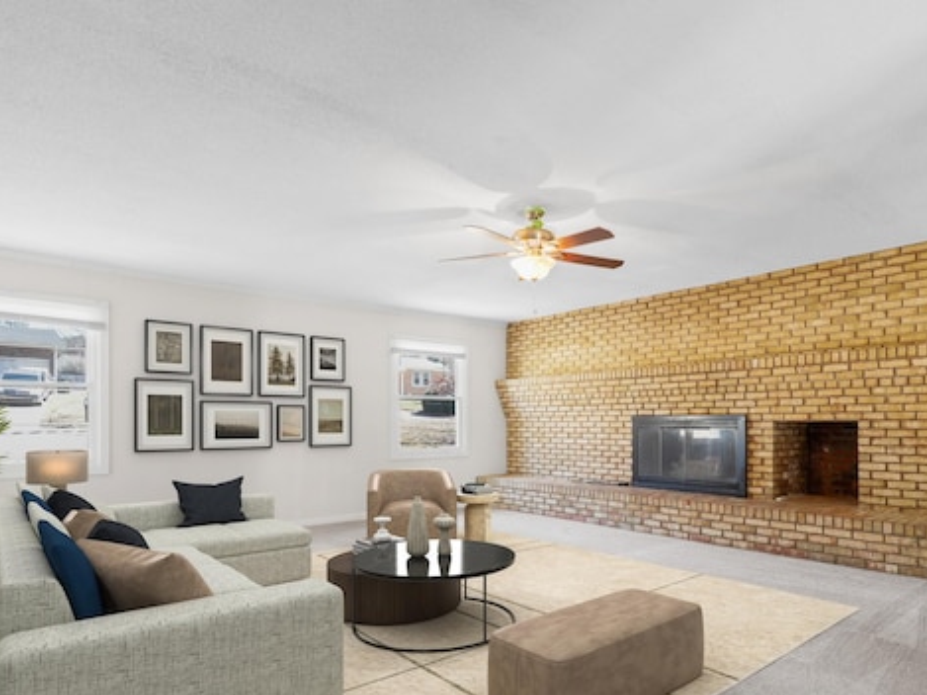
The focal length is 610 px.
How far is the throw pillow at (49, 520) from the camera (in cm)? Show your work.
Endpoints: (28, 503), (67, 538)
True size: about 22.4 cm
Size in the image = sqrt((67 - 28)^2 + (538 - 503)^2) = 52 px
Distance from the camera = focal length * true size / size in the image = 610 * 22.4 / 52 = 262.8 cm
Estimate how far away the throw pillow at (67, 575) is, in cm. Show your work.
Endpoints: (48, 521), (94, 617)
True size: about 33.4 cm
Size in the image = sqrt((94 - 48)^2 + (617 - 521)^2) = 106 px
Distance from the camera = focal length * true size / size in the image = 610 * 33.4 / 106 = 192.2 cm
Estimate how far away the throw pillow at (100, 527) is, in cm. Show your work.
Endpoints: (63, 523), (141, 533)
True size: about 31.4 cm
Size in the image = sqrt((141 - 63)^2 + (533 - 523)^2) = 79 px
Distance from the camera = focal length * true size / size in the image = 610 * 31.4 / 79 = 242.5 cm
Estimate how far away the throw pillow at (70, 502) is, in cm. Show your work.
Endpoints: (50, 511), (88, 501)
True size: about 20.7 cm
Size in the image = sqrt((88 - 50)^2 + (511 - 501)^2) = 39 px
Distance from the camera = focal length * true size / size in the image = 610 * 20.7 / 39 = 323.8 cm
